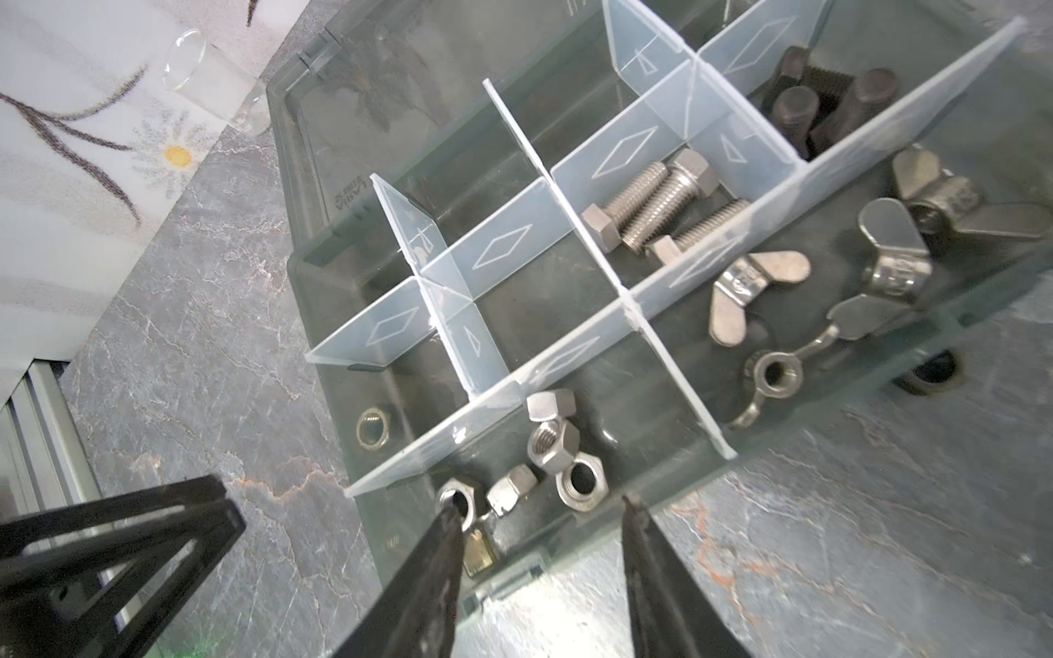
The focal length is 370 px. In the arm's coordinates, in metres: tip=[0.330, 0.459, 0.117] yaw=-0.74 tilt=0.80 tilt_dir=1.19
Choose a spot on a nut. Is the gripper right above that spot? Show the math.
Nut: pixel (458, 494)
Spot straight below the gripper: (599, 480)
Offset right in the image ~ -0.075 m
Offset up in the image ~ -0.009 m
Image right, in the arm's axes = (cos(yaw), sin(yaw)) = (cos(-0.74), sin(-0.74)) = (0.738, -0.674)
Image up, in the arm's axes = (-sin(yaw), cos(yaw)) = (0.674, 0.738)
Move = offset right * image right + offset up * image up = -0.075 * (0.738, -0.674) + (-0.009) * (0.674, 0.738) = (-0.061, 0.044) m
Goal = tip + move = (0.330, 0.459) + (-0.061, 0.044) = (0.269, 0.503) m
Distance to move = sqrt((-0.061)**2 + 0.044**2) = 0.075 m
Lined up (within 0.02 m)? 0.075 >= 0.02, so no
